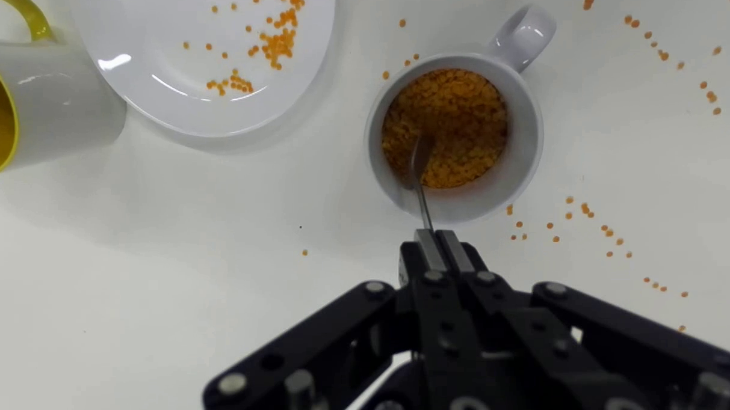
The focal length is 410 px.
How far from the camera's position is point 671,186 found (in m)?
0.299

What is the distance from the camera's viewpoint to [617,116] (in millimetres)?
288

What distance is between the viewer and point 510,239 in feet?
1.058

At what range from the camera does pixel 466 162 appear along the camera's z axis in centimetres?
26.9

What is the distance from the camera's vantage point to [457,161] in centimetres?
27.0

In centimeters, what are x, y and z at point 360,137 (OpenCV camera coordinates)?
(-0.4, -5.1, 30.9)

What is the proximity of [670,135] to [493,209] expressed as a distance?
165 millimetres

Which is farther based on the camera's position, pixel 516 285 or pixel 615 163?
pixel 516 285

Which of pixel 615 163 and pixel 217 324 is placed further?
pixel 217 324

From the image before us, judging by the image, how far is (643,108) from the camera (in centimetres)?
28.4

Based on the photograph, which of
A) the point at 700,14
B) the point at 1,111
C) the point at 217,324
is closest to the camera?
the point at 700,14

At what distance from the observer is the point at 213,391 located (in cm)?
8.1

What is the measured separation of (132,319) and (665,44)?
479mm

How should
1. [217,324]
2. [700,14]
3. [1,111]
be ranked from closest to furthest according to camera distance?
[700,14]
[1,111]
[217,324]

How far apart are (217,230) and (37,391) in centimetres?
29.9

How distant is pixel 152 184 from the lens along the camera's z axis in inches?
13.36

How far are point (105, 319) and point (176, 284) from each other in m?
0.090

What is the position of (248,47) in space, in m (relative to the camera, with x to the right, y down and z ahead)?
(-0.084, -0.113, 0.293)

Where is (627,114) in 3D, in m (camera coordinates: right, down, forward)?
(0.179, -0.062, 0.287)

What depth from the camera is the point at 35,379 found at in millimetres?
425

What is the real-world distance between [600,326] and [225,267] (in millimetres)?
310

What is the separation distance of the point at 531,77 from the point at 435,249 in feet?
0.632
